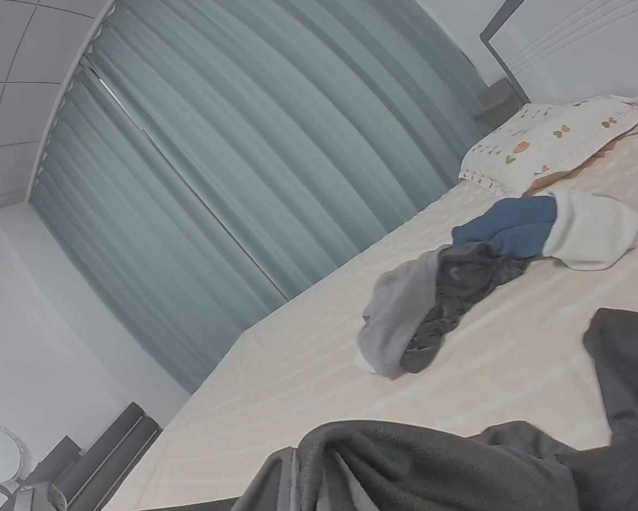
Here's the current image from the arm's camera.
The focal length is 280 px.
farther from viewpoint point x=98, y=341 vs point x=510, y=130: point x=98, y=341
point x=76, y=88 vs point x=343, y=306 closest: point x=343, y=306
distance from camera to point x=89, y=210 (m): 2.01
straight-line distance point x=146, y=372 to point x=343, y=306 (m): 2.44
point x=74, y=82 z distance from camera (m): 1.67
3D distance between point x=510, y=130 and point x=98, y=341 (m): 3.21
spatial distance point x=89, y=210 to point x=76, y=88 (m): 1.04
point x=146, y=372 z distance from camera (m): 2.30
